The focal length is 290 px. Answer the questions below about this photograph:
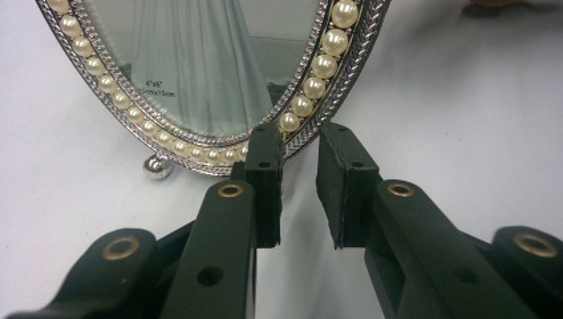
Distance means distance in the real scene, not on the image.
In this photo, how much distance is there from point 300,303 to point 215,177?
6.4cm

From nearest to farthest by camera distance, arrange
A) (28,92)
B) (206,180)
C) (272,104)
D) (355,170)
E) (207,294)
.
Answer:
(207,294) → (355,170) → (272,104) → (206,180) → (28,92)

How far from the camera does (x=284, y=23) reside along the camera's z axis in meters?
0.097

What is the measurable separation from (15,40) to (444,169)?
32.6 centimetres

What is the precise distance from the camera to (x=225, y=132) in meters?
0.118

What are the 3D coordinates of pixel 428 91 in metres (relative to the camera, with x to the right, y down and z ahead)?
(0.082, -0.038, 0.160)

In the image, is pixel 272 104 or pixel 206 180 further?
pixel 206 180

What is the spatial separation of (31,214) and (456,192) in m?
0.194

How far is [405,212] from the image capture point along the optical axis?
66 millimetres

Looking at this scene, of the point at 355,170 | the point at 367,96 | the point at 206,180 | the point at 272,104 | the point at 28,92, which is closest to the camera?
the point at 355,170

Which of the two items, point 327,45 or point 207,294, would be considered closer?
point 207,294

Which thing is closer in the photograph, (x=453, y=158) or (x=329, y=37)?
(x=329, y=37)

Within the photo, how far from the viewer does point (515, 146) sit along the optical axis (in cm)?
13.4

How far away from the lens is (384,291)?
7.2cm

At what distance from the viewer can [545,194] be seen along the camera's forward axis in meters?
0.119

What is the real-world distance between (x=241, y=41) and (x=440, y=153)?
0.337ft

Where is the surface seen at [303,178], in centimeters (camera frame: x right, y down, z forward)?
(1.0, 0.9, 13.4)

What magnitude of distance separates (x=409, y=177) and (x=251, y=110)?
0.250 feet

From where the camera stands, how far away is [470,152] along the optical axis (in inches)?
5.28

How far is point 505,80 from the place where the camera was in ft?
0.524

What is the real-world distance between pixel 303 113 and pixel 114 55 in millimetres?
90

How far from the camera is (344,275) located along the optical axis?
4.23 inches

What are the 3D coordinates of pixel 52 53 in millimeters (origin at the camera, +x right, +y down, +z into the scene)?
(-175, -81, 218)
